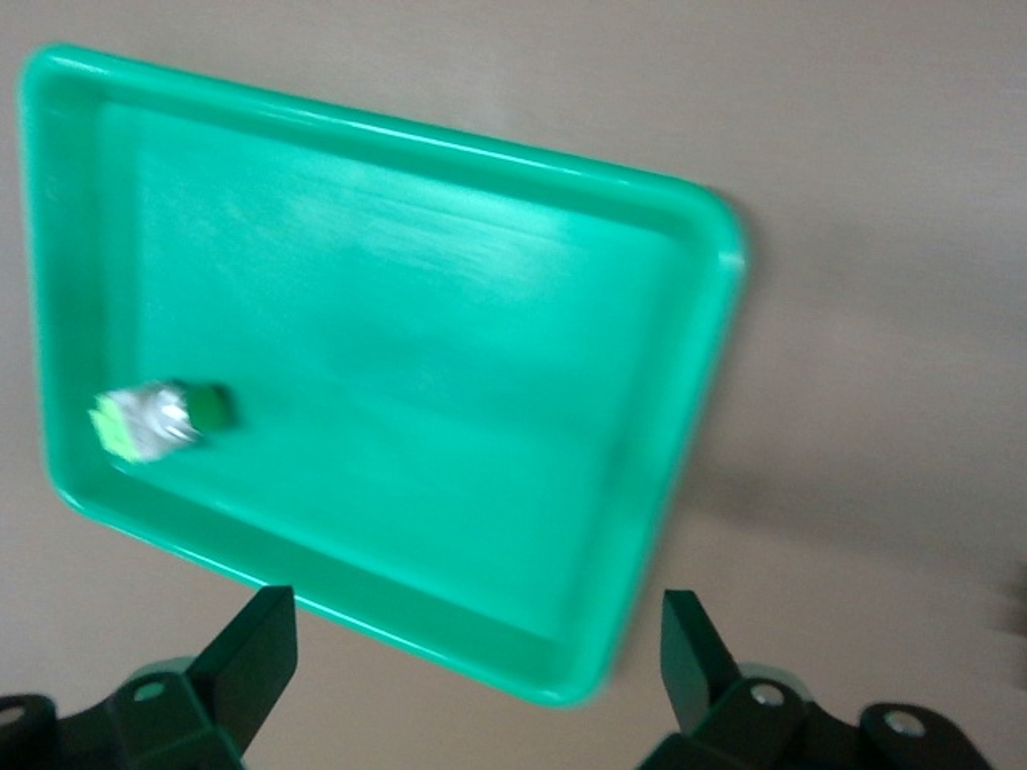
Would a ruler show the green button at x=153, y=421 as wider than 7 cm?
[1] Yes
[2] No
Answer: 2
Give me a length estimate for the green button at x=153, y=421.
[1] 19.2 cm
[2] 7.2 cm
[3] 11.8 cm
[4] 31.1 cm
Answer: 2
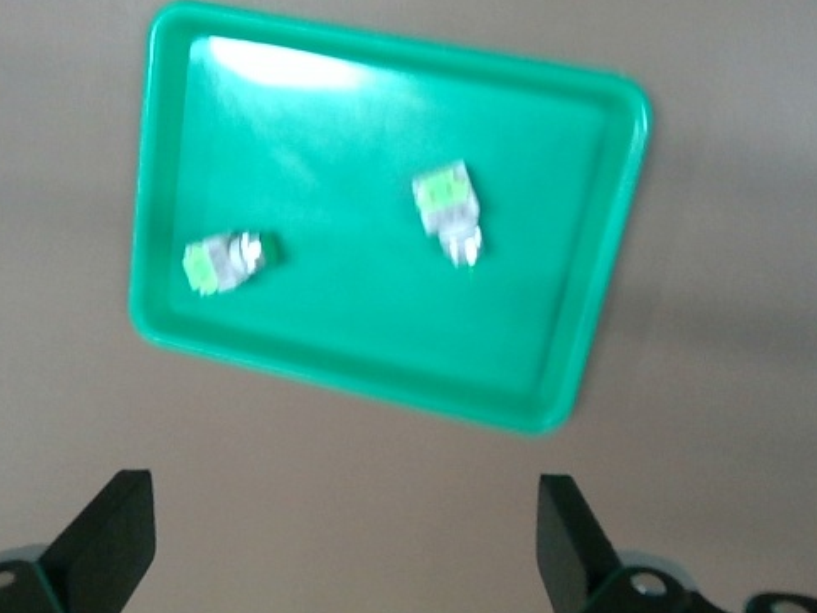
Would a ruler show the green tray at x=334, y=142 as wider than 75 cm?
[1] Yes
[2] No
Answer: 2
